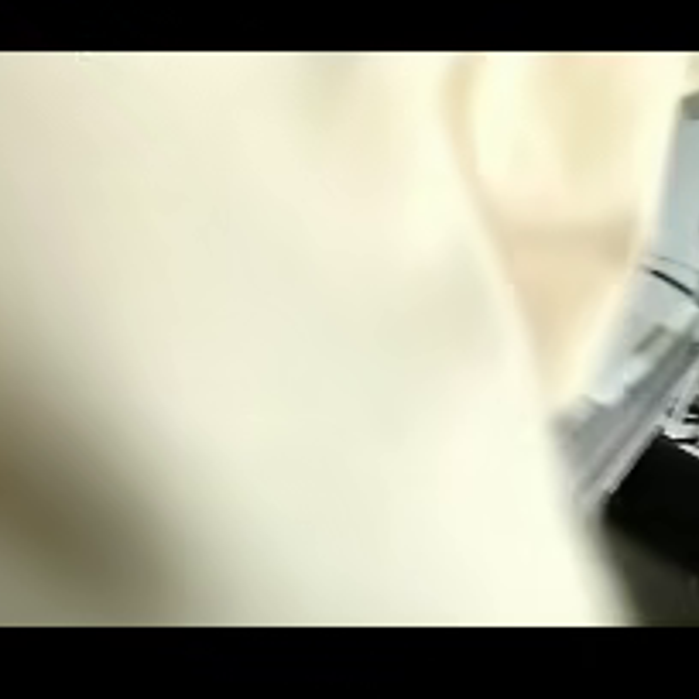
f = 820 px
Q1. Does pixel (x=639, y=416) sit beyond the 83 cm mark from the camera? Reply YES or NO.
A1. NO

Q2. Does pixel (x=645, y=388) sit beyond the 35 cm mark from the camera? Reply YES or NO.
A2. YES

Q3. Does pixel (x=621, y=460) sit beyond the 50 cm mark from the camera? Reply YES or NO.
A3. YES

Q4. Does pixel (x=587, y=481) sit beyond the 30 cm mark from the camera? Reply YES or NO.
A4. YES

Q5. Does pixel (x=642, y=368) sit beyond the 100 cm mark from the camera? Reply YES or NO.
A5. NO

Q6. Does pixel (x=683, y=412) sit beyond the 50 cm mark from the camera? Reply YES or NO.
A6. YES

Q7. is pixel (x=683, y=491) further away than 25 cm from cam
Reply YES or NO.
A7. YES

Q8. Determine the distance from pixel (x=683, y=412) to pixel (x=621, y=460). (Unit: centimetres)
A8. 11.4 cm

